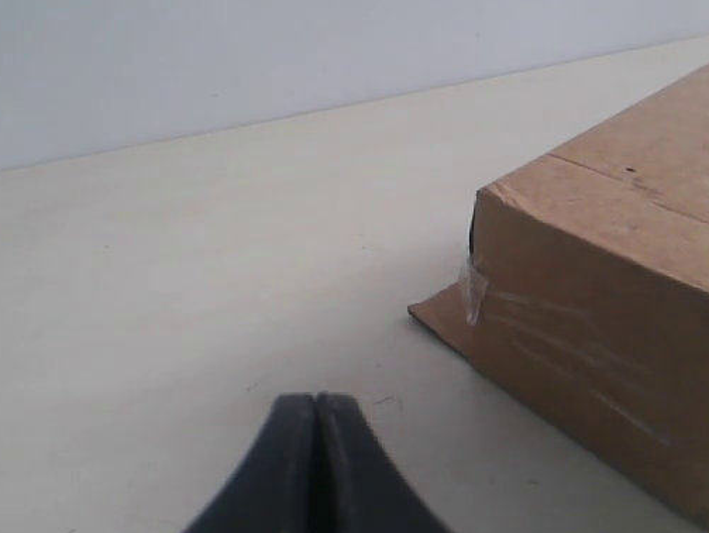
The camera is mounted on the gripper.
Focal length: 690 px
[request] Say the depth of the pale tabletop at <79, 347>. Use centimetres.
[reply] 41.6
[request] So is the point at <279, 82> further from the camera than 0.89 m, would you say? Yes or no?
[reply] no
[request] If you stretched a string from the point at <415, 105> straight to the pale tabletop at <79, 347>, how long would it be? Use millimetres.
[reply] 379
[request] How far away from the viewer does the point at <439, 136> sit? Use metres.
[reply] 0.590
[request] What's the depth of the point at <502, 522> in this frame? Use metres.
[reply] 0.295
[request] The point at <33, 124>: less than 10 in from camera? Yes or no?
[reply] no
